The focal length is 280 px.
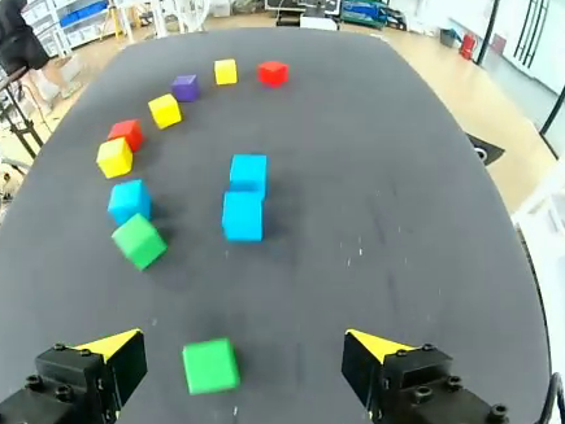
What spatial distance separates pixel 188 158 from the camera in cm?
28.8

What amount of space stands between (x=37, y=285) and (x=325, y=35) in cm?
70.9

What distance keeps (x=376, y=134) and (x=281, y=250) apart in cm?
20.6

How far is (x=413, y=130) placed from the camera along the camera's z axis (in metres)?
0.344

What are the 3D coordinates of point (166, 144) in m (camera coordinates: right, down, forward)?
(-0.136, -0.084, 0.302)

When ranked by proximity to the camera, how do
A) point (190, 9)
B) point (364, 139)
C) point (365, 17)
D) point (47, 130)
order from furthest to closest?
point (365, 17)
point (190, 9)
point (47, 130)
point (364, 139)

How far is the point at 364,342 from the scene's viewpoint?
8.6 centimetres

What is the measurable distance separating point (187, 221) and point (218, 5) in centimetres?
412.4

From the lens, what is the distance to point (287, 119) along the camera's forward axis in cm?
33.4

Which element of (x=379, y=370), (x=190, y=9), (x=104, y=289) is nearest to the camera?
(x=379, y=370)

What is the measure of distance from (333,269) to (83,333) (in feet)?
0.725

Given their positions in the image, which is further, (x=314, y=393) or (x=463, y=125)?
(x=463, y=125)

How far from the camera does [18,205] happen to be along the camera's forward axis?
0.243 metres

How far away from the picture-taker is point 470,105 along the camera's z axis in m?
2.058

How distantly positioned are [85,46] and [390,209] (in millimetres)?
4971

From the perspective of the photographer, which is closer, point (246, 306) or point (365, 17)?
point (246, 306)

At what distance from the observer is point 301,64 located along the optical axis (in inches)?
17.23

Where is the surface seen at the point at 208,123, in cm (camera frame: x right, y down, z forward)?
(-9.0, -11.3, 32.5)

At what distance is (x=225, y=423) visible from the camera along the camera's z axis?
14.5 centimetres

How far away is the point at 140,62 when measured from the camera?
463 millimetres

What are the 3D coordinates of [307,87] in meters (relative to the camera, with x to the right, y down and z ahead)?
(0.041, -0.190, 0.387)

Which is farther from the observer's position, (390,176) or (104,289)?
(390,176)

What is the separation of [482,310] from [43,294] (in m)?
0.429
